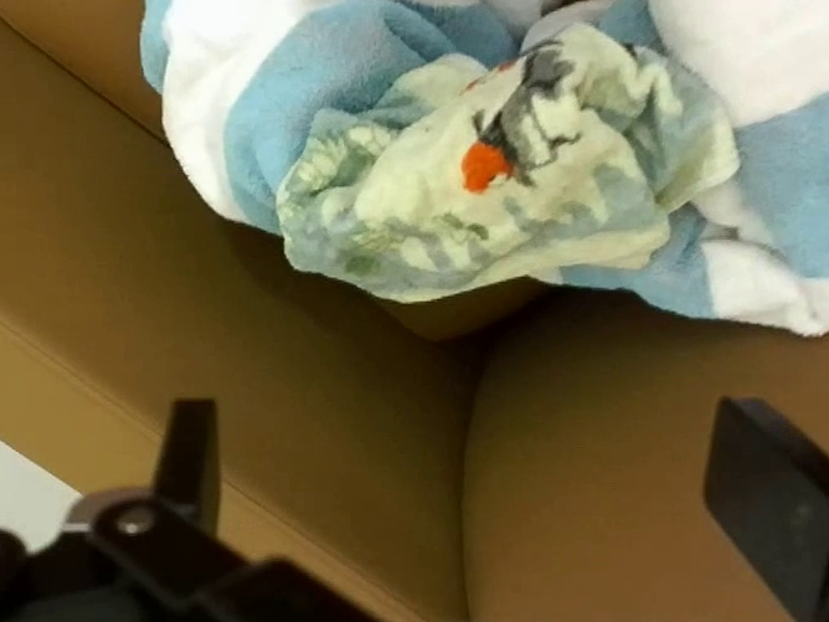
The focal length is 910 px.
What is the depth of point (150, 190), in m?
0.673
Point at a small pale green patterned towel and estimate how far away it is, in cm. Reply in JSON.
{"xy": [511, 173], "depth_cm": 39.9}
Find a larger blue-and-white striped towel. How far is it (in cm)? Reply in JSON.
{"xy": [374, 67], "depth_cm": 45.1}
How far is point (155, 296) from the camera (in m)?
0.619
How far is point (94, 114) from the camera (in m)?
0.679
